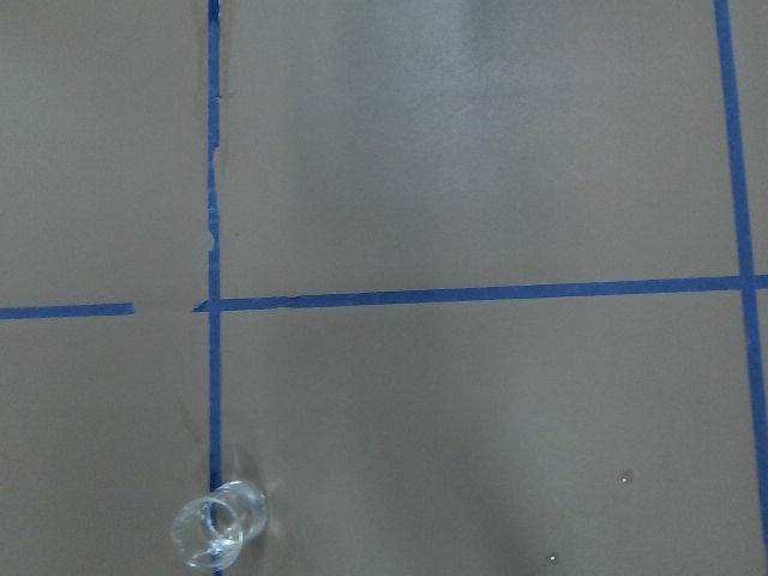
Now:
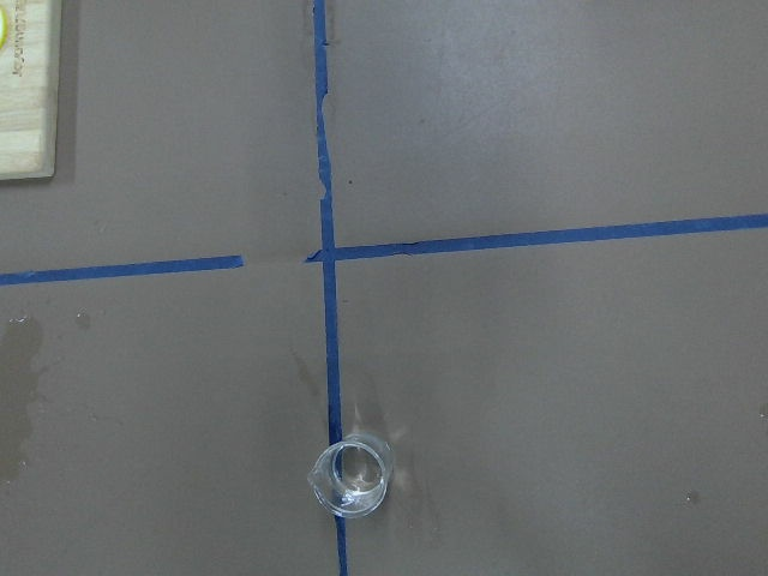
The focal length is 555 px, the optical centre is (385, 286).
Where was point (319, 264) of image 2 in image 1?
[205, 314]
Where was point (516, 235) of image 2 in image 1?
[394, 292]
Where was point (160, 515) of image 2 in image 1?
[49, 553]
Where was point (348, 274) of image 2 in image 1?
[233, 325]
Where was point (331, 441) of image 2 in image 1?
[210, 488]
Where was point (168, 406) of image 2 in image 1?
[59, 448]
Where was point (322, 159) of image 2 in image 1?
[211, 210]
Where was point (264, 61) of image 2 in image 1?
[160, 112]
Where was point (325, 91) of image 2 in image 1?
[217, 144]
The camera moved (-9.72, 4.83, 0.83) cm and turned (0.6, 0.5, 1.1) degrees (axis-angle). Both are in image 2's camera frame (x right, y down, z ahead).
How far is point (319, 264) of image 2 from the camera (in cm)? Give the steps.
Match in image 1: (205, 314)
Lens distortion: small
Without the rotation = (205, 314) rotated by (-0.6, -0.5, -1.1) degrees = (200, 323)
Parallax in x = 200 − 319 = -119 px
Pixels from centre = 200 − 385 = -185 px
Depth = (focal length × move right − pixels from centre × move ahead) ÷ parallax = (555 × (-9.72) − (-185) × 0.83) ÷ (-119) = (-5394.6 − (-153.55)) ÷ (-119) = -5241.05 ÷ (-119) = 44.0 cm
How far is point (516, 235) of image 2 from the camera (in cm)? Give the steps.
Match in image 1: (394, 292)
Lens distortion: small
Without the rotation = (394, 292) rotated by (-0.6, -0.5, -1.1) degrees = (389, 298)
Parallax in x = 389 − 516 = -127 px
Pixels from centre = 389 − 385 = 4 px
Depth = (focal length × move right − pixels from centre × move ahead) ÷ parallax = (555 × (-9.72) − 4 × 0.83) ÷ (-127) = (-5394.6 − 3.32) ÷ (-127) = -5397.92 ÷ (-127) = 42.5 cm
